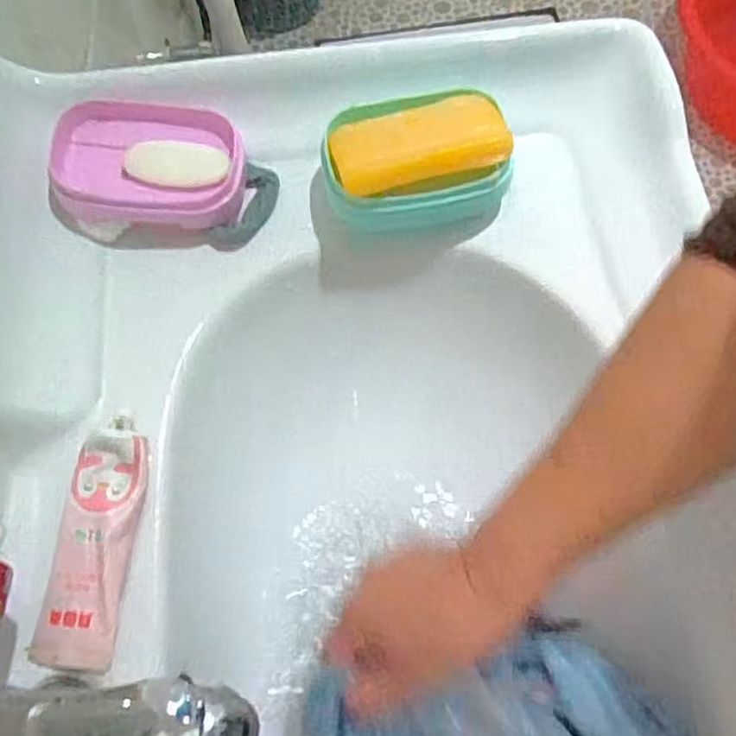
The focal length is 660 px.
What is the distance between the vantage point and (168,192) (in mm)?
429

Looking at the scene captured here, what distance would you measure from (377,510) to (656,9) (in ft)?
4.70

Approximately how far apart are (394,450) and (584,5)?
1.38 metres

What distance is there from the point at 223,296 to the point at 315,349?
0.244 ft

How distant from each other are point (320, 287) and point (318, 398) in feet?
0.27

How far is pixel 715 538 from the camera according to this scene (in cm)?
36.2

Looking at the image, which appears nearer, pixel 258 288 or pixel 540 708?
pixel 540 708

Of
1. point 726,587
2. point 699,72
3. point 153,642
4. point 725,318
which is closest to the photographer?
point 725,318

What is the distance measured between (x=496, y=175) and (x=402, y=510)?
0.24 metres

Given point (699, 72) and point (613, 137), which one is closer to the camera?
point (613, 137)

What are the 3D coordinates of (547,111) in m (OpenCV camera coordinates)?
(0.126, -0.180, 0.467)

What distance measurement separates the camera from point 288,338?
470 millimetres

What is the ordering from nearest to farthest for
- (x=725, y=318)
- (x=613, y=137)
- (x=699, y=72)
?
(x=725, y=318) < (x=613, y=137) < (x=699, y=72)

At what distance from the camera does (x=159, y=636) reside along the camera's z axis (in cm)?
42.6

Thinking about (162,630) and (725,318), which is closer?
(725,318)

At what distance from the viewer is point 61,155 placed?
0.42 m

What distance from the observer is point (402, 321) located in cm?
47.4

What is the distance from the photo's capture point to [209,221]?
43.1cm

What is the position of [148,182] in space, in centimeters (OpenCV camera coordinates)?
(-14.3, -12.0, 43.1)

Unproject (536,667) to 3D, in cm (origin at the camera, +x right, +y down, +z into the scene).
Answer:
(7.7, 13.6, 30.2)

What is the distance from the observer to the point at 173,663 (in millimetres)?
422

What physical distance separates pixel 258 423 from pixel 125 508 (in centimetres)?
12.8

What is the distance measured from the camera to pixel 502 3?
4.701 ft
